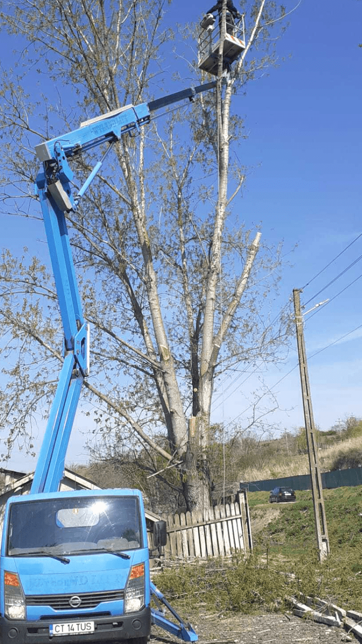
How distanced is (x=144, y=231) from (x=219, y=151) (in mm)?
3995

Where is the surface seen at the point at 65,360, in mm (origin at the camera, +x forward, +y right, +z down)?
(11326, -1867, 620)

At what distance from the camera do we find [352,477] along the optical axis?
182ft

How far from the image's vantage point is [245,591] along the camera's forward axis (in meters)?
12.0

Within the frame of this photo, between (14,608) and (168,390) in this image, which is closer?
(14,608)

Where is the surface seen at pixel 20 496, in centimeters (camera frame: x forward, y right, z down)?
(937, -215, 232)

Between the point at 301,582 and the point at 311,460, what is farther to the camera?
the point at 311,460

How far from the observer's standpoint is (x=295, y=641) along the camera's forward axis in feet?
30.7

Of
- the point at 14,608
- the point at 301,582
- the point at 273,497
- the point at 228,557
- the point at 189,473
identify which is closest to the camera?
the point at 14,608

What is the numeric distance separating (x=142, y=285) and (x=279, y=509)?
95.8ft

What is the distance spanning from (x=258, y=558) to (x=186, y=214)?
11275 mm

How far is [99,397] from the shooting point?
1883 centimetres

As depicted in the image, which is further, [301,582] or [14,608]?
[301,582]

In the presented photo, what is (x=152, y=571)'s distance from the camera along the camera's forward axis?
15.5 metres

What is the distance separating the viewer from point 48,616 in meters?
8.39

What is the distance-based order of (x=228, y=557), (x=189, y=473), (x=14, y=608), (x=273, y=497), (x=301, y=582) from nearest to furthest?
(x=14, y=608) → (x=301, y=582) → (x=228, y=557) → (x=189, y=473) → (x=273, y=497)

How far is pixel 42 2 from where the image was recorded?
61.2 ft

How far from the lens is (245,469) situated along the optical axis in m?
23.1

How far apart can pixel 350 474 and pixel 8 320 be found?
1698 inches

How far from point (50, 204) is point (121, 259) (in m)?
7.77

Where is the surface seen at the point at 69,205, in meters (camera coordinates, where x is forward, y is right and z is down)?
(11.90, -1.90, -1.98)

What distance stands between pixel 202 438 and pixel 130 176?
23.8 ft

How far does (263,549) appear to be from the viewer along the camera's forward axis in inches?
704
